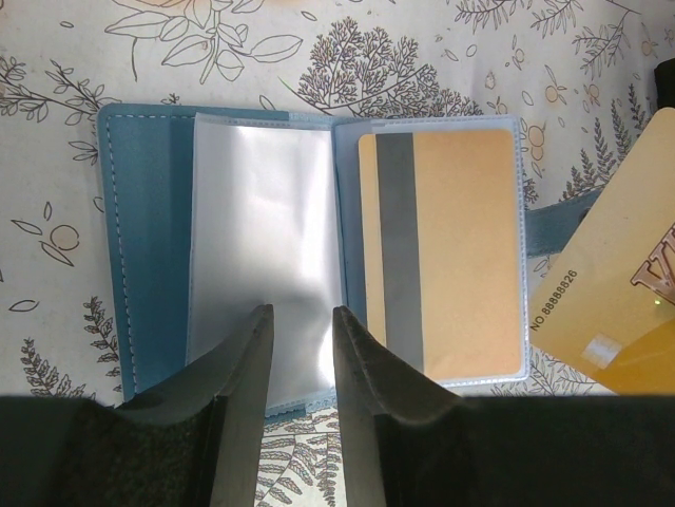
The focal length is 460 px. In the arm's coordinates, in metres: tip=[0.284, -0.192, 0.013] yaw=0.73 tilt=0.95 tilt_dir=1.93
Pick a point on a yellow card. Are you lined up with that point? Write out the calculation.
Yellow card: pixel (660, 247)
Spot straight below the gripper: (296, 313)
Error right in the image ≈ 0.093 m
Error up in the image ≈ 0.023 m
Image right, in the arm's axes = (cos(yaw), sin(yaw)) = (cos(0.73), sin(0.73)) = (0.745, 0.667)
Image up, in the arm's axes = (-sin(yaw), cos(yaw)) = (-0.667, 0.745)
Move = error right · image right + error up · image up = 0.093 · (0.745, 0.667) + 0.023 · (-0.667, 0.745) = (0.054, 0.079) m
Target = tip + move = (0.284, -0.192) + (0.054, 0.079) = (0.338, -0.113) m
Length of the move = √(0.054² + 0.079²) = 0.096 m
Lined up (within 0.02 m)? 0.096 ≥ 0.02, so no
